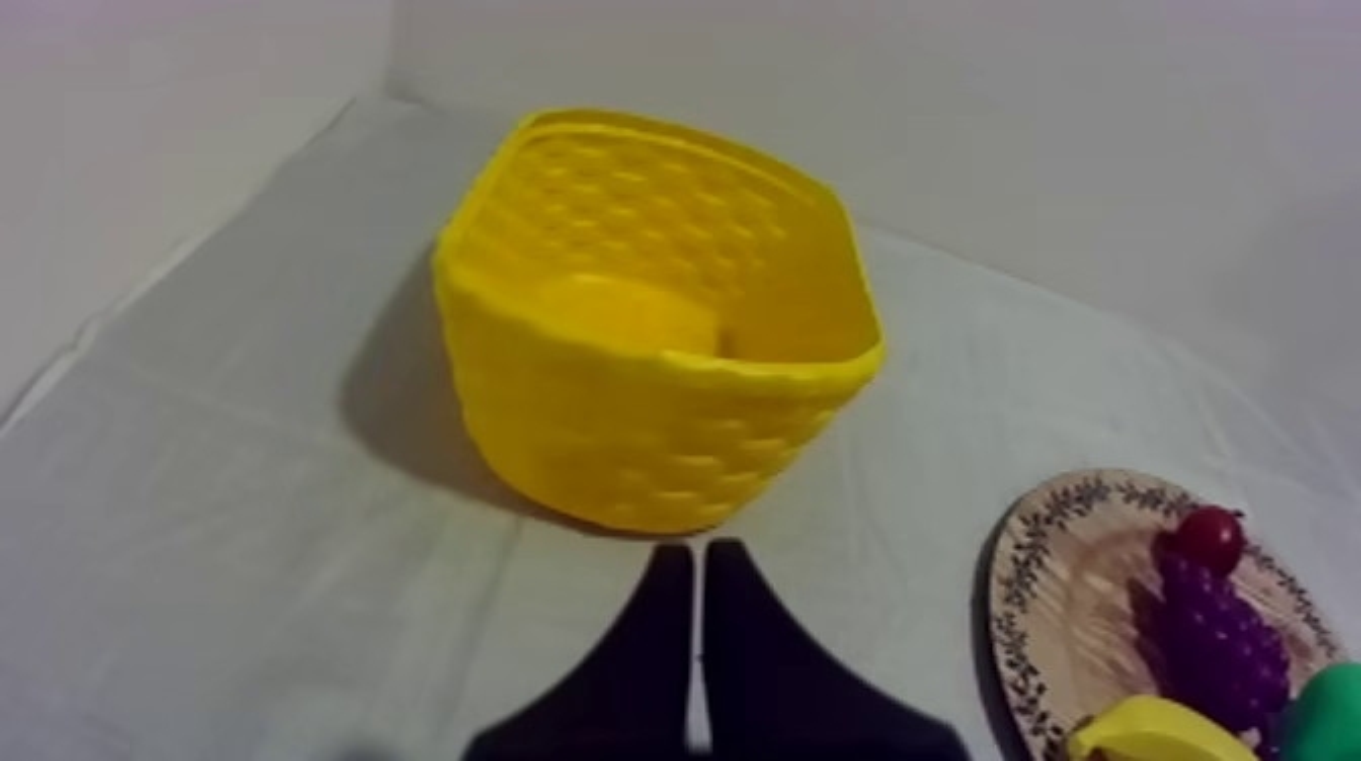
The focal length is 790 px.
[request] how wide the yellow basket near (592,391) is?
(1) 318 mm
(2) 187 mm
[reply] (2) 187 mm
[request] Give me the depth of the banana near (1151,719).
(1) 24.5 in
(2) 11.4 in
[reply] (2) 11.4 in
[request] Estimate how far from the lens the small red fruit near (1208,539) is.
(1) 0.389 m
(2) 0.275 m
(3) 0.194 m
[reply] (1) 0.389 m
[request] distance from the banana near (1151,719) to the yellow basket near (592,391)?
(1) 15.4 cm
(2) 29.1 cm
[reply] (2) 29.1 cm
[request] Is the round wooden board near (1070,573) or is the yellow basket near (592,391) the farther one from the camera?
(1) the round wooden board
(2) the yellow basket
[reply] (1) the round wooden board
